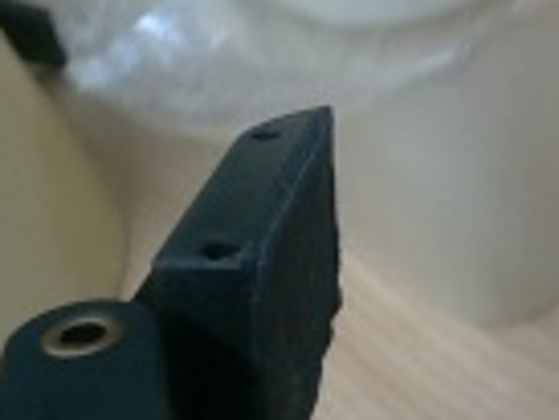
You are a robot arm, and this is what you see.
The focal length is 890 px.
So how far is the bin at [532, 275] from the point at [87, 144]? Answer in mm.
~190 millimeters.
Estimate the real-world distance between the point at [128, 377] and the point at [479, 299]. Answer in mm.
~183 millimeters.
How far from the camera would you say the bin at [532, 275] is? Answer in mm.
~229 millimeters.
